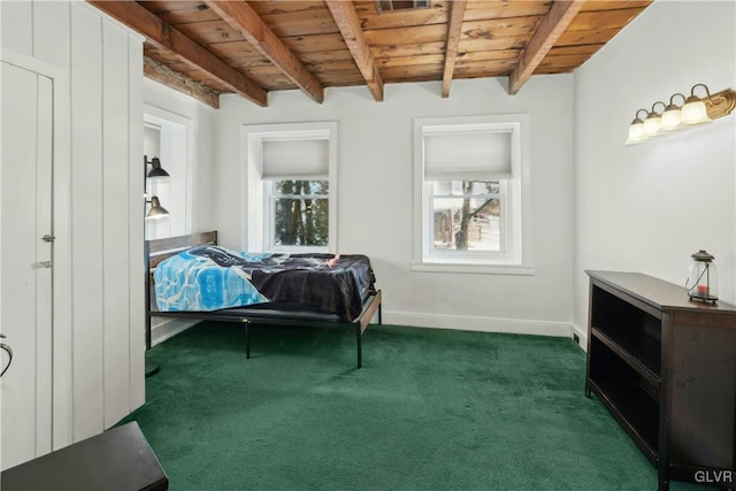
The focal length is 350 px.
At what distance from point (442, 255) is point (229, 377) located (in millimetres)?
2371

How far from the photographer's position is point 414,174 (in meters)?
3.68

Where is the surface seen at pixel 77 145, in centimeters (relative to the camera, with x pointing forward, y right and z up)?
(182, -150, 52)

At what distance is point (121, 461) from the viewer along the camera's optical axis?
822mm

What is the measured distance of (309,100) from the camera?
3.90 meters

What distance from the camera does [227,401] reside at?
2.26 m

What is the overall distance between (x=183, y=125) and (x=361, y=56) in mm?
2065

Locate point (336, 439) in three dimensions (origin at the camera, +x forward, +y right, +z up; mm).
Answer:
(1884, -169, -1036)

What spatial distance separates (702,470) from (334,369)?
6.83 feet

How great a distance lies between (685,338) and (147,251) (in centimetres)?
352

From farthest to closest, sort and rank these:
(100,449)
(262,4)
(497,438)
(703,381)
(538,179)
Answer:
(538,179), (262,4), (497,438), (703,381), (100,449)

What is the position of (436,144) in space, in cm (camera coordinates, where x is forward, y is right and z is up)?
(373, 72, 107)

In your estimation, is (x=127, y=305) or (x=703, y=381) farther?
(x=127, y=305)

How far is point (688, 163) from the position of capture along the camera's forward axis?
6.23 ft

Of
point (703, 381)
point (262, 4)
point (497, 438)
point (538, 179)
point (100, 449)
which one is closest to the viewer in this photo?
point (100, 449)

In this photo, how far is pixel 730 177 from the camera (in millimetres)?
1635

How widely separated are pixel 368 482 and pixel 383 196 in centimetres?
270

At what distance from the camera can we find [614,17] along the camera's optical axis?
7.95 feet

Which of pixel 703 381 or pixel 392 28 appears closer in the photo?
pixel 703 381

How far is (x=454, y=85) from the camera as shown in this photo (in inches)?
142

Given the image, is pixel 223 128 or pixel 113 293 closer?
pixel 113 293

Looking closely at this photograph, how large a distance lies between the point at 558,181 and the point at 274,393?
316cm

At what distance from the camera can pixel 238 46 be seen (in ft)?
9.46
